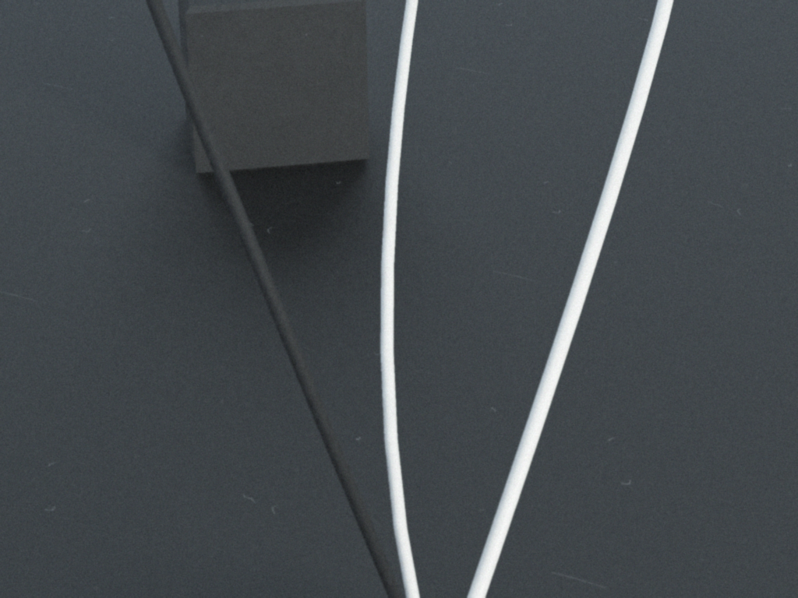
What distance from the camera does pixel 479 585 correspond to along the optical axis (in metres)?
0.553

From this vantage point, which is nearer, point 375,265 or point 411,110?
point 375,265

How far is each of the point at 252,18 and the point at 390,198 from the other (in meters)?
0.282

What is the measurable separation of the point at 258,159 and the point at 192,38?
0.059m

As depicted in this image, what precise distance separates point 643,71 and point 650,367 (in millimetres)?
170

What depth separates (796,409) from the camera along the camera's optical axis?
0.726 meters

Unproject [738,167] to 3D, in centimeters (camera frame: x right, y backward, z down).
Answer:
(13.5, -87.7, -5.3)

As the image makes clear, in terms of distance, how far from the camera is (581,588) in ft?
2.119

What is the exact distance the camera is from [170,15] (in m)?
1.016

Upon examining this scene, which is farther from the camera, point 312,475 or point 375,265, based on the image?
point 375,265

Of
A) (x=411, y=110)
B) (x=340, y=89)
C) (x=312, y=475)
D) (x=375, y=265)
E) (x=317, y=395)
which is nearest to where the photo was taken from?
(x=317, y=395)

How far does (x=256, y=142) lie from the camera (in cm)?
87.2

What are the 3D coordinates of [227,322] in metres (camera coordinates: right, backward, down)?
(-0.061, -0.779, 0.008)

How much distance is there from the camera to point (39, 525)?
0.676 m

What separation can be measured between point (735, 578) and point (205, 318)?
0.227 metres

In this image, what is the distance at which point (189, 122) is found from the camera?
892mm

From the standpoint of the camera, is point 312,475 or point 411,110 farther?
point 411,110

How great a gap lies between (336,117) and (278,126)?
0.076 ft

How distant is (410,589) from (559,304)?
253 millimetres

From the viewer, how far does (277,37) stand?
850 mm

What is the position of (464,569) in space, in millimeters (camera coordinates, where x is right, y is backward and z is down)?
(20, -654, 81)

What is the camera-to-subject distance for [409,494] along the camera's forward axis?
68.7cm

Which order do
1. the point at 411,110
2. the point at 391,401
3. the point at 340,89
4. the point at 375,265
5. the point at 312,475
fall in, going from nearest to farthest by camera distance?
the point at 391,401 < the point at 312,475 < the point at 375,265 < the point at 340,89 < the point at 411,110
